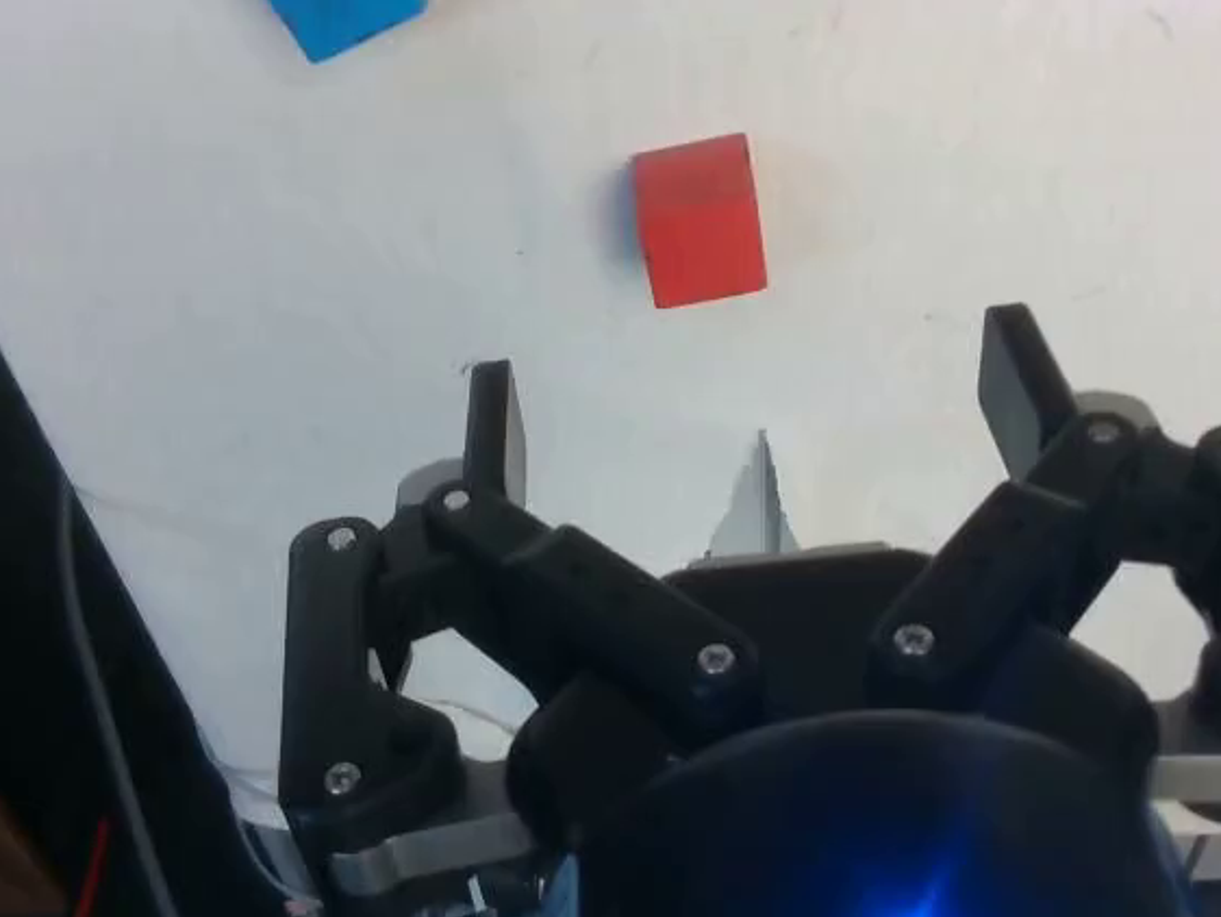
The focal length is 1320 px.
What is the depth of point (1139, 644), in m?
0.821
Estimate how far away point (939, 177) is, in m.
0.581
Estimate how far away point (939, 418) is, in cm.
68.5
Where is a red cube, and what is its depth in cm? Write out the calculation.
Position in the image: (702, 220)
Endpoints: (686, 146), (711, 298)
Span in the image = √((711 - 686)² + (298 - 146)²) = 154 px
Physical span ≈ 6.4 cm
Distance = focal length · physical span / span in the image = 1320 · 6.4 / 154 = 54.9 cm
